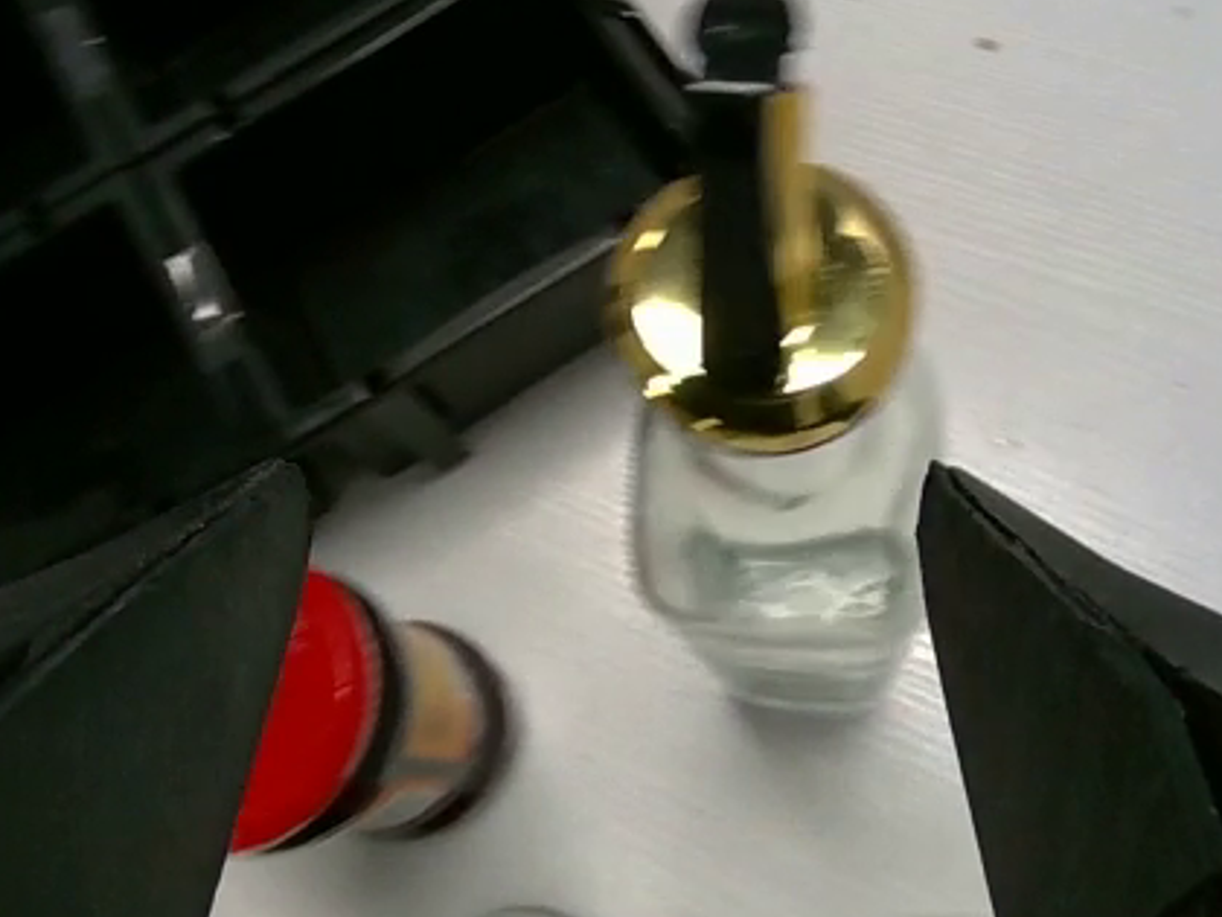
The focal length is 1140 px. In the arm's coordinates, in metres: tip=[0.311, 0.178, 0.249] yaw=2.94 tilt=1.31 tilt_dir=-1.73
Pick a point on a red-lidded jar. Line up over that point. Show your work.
Red-lidded jar: at (388, 726)
Where the gripper would land: (748, 713)
Gap right in the picture: about -0.073 m
Gap up in the picture: about -0.016 m
Picture right, in the arm's axes = (cos(yaw), sin(yaw)) = (cos(2.94), sin(2.94)) = (-0.980, 0.200)
Picture up, in the arm's axes = (-sin(yaw), cos(yaw)) = (-0.200, -0.980)
Move = gap right * picture right + gap up * picture up = -0.073 * (-0.980, 0.200) + (-0.016) * (-0.200, -0.980) = (0.075, 0.001) m
Target = tip + move = (0.311, 0.178) + (0.075, 0.001) = (0.386, 0.179) m
Length of the move = sqrt(0.075^2 + 0.001^2) = 0.075 m
Lined up to begin with (within 0.02 m)? 0.075 >= 0.02, so no
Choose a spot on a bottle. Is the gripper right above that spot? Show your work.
Bottle: at (763, 278)
Where the gripper would land: (748, 713)
Gap right in the picture: about 0.023 m
Gap up in the picture: about 0.008 m
Picture right, in the arm's axes = (cos(yaw), sin(yaw)) = (cos(2.94), sin(2.94)) = (-0.980, 0.200)
Picture up, in the arm's axes = (-sin(yaw), cos(yaw)) = (-0.200, -0.980)
Move = gap right * picture right + gap up * picture up = 0.023 * (-0.980, 0.200) + 0.008 * (-0.200, -0.980) = (-0.024, -0.003) m
Target = tip + move = (0.311, 0.178) + (-0.024, -0.003) = (0.287, 0.175) m
Length of the move = sqrt((-0.024)^2 + (-0.003)^2) = 0.024 m
Lined up (within 0.02 m)? 0.024 >= 0.02, so no
